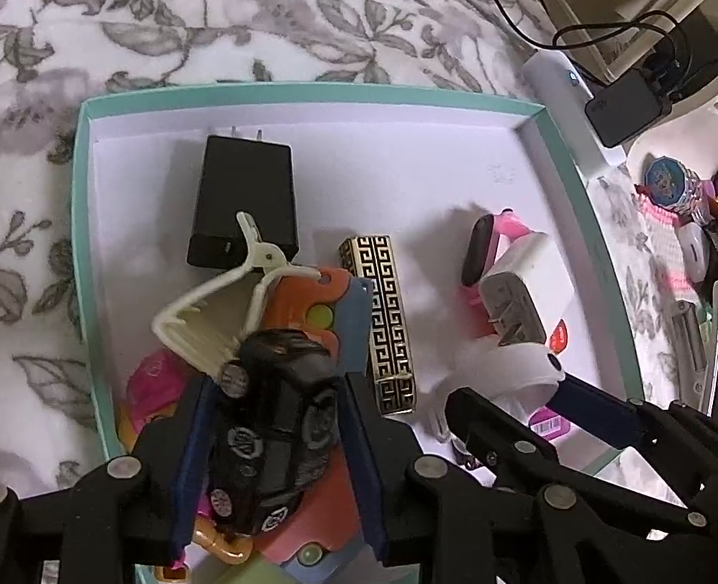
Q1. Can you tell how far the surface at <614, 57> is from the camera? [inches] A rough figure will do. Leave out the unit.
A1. 16

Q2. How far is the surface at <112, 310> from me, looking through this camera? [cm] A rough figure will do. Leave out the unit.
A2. 16

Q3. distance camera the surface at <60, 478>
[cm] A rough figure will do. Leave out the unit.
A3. 13

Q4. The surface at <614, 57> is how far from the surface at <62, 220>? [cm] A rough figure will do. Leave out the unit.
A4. 58

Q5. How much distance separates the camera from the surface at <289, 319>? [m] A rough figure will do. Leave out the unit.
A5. 0.16

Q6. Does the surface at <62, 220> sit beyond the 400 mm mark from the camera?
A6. No.

